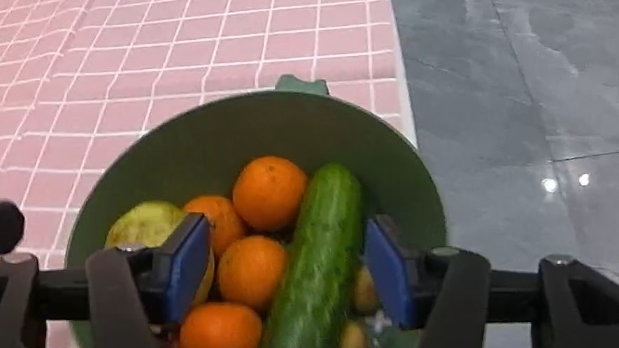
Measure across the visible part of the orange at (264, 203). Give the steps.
Real size: about 4.5 cm
Edge pixels: (256, 229), (279, 157)
Size in the image = sqrt((279 - 256)^2 + (229 - 157)^2) = 76 px
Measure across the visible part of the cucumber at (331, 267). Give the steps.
Real size: about 3.4 cm
Edge pixels: (290, 256), (355, 274)
Size in the image = sqrt((355 - 290)^2 + (274 - 256)^2) = 67 px
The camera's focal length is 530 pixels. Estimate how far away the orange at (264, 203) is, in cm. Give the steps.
Depth = focal length * real size / size in the image = 530 * 4.5 / 76 = 31.4 cm
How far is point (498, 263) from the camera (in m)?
0.69
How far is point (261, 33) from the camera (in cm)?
48.3
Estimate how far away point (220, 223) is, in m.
0.30
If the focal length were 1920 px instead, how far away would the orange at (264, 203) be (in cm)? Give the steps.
Depth = focal length * real size / size in the image = 1920 * 4.5 / 76 = 113.7 cm
